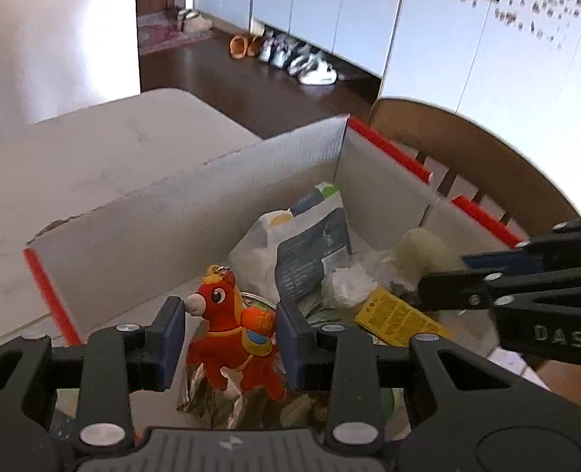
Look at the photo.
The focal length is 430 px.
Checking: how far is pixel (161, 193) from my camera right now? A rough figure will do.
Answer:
Roughly 27 cm
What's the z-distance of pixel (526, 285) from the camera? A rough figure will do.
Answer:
Roughly 15 cm
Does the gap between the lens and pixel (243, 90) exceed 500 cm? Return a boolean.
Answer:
False
